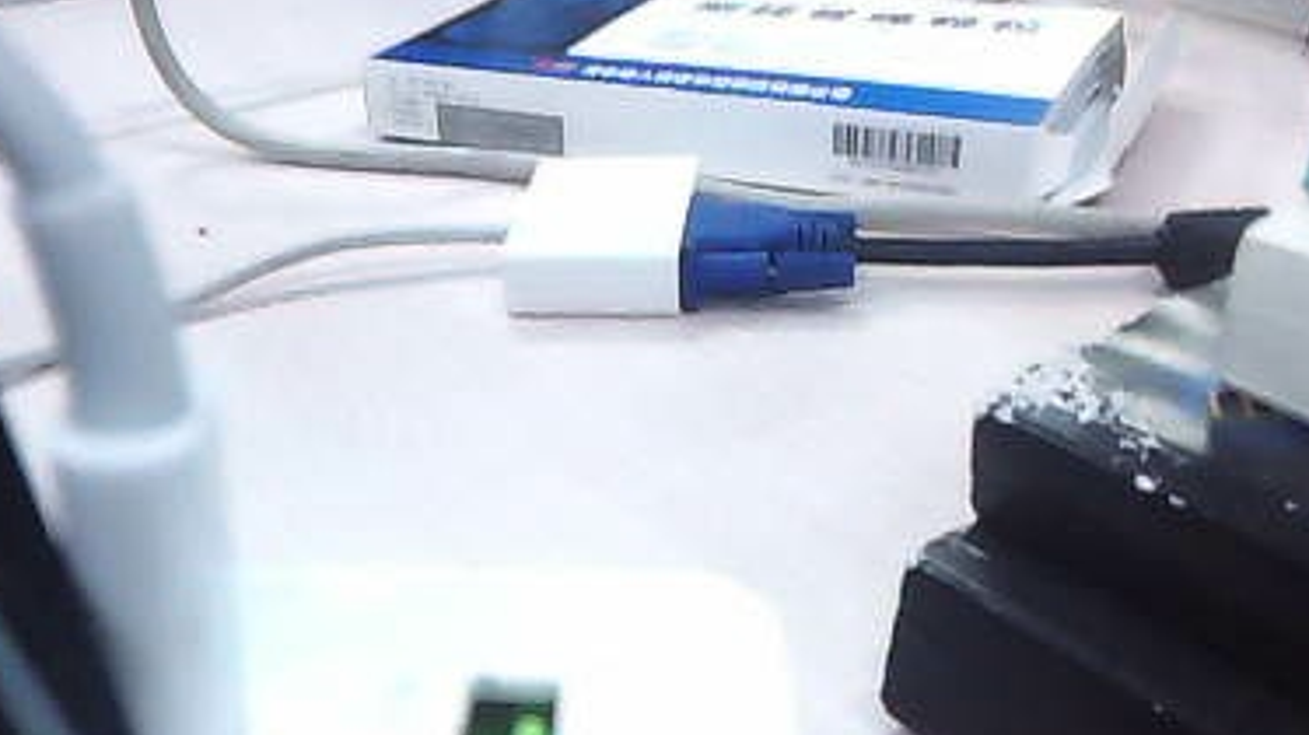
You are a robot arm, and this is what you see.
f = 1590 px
Question: How far into the scene is the blue connector, counting from the camera?
Options: 13.6 in | 6.7 in
Answer: 13.6 in

Question: What is the real-world size of the blue connector at its longest?
Options: 0.9 in | 0.4 in | 1.4 in | 0.6 in
Answer: 1.4 in

